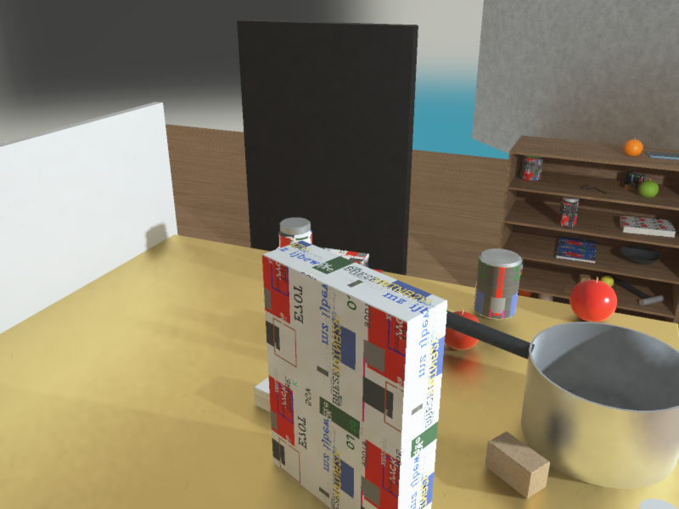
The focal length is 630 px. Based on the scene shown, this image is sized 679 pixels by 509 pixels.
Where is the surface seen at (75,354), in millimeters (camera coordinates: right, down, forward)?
(-426, 161, 1015)

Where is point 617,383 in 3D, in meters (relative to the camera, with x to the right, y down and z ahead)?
(0.397, 0.185, 0.897)

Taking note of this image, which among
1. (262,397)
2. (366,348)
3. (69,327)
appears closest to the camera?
(366,348)

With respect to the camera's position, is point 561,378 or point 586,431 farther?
point 561,378

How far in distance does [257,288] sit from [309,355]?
583 mm

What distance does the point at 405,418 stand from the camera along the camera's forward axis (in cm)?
58.6

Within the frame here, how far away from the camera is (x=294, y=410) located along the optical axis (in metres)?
0.716

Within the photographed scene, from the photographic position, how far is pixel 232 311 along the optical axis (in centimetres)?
114.3

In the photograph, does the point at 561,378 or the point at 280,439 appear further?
the point at 561,378

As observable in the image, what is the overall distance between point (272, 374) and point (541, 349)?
1.264 feet

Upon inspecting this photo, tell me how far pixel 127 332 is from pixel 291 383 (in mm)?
485

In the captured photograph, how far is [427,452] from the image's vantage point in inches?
25.08

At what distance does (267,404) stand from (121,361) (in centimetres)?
27.5

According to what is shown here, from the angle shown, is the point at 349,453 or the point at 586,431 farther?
the point at 586,431

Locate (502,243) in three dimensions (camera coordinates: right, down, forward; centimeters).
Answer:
(73.5, -4.8, 282.7)

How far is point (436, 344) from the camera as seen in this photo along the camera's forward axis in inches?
23.10

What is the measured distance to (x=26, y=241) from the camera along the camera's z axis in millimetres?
1093

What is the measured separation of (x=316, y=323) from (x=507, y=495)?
1.064ft

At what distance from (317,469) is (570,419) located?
0.303 m

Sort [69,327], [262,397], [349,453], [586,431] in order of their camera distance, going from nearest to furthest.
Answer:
[349,453] → [586,431] → [262,397] → [69,327]

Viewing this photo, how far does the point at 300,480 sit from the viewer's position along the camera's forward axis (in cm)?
75.2

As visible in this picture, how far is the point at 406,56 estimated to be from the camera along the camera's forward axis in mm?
2687

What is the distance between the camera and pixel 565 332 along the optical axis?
882mm
